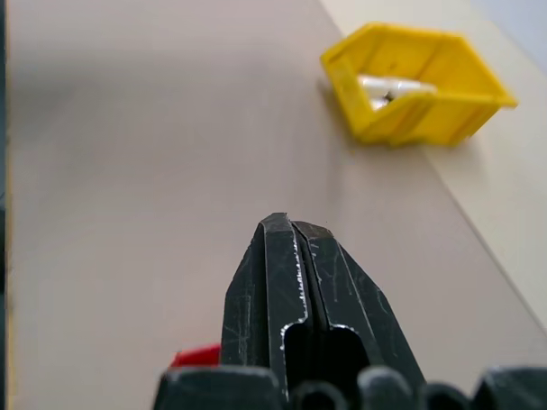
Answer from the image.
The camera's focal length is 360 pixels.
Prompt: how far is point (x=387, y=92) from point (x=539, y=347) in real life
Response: About 27.9 cm

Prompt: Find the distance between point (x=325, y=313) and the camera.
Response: About 6.0 cm

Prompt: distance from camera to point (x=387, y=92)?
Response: About 39.6 cm

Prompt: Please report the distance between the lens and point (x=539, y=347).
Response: About 29.7 cm

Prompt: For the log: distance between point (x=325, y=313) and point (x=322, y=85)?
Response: About 39.7 cm

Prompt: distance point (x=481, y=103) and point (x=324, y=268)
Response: About 35.7 cm

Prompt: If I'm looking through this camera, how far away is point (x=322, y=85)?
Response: About 42.1 cm

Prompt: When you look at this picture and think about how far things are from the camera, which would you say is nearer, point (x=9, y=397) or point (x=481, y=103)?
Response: Point (x=9, y=397)

